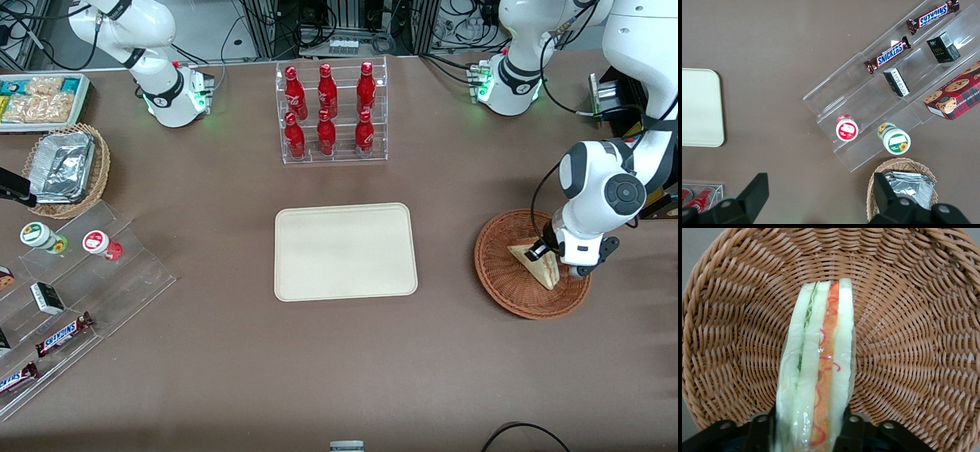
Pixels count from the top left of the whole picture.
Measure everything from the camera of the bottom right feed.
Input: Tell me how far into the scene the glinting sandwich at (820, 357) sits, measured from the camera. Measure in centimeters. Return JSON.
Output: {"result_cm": 13.7}
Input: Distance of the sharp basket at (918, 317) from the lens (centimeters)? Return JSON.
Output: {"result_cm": 20.2}
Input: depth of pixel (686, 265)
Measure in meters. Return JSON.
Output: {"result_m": 0.210}
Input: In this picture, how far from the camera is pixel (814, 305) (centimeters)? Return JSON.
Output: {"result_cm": 16.0}
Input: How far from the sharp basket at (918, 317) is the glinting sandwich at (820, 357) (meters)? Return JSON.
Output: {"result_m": 0.122}
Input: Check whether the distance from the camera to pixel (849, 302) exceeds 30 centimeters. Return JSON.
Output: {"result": false}
